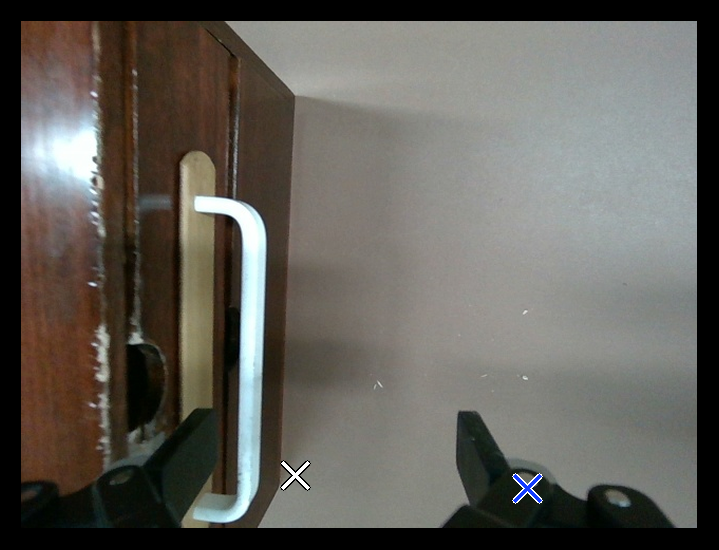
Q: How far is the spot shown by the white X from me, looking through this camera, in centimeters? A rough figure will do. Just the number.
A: 38
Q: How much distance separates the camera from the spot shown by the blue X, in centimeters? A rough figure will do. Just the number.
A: 10
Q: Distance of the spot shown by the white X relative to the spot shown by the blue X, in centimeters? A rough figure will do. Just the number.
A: 32
